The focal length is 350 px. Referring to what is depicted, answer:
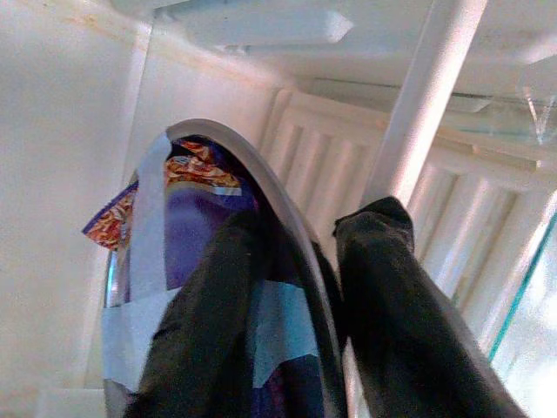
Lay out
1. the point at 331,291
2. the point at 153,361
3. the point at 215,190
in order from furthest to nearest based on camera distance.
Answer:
the point at 215,190
the point at 331,291
the point at 153,361

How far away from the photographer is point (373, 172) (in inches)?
3.54

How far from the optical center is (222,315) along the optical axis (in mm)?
61

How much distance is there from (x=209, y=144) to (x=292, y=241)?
58 millimetres

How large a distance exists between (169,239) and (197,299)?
0.063 m

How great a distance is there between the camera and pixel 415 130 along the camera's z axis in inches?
3.31

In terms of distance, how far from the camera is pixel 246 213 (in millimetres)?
100

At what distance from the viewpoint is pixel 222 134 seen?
121mm

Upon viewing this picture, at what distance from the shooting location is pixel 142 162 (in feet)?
0.492

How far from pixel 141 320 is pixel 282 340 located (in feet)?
0.224

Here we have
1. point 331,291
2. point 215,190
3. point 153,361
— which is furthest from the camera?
point 215,190

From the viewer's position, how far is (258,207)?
0.100 m

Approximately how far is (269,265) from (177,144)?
0.070 m

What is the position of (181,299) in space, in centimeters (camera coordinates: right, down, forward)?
(-1.9, 1.8, 6.8)

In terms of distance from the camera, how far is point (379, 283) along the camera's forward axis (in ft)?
0.214

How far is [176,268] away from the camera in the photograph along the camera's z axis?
118 millimetres

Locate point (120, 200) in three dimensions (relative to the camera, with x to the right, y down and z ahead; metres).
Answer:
(-0.078, -0.002, 0.172)

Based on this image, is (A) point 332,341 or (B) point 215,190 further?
(B) point 215,190

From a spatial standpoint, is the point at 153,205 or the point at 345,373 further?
the point at 153,205

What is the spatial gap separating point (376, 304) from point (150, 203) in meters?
0.099

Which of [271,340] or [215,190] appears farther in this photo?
[215,190]

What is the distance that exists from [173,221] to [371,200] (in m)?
0.069

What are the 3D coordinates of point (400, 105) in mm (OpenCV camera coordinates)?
(30, -25, 87)
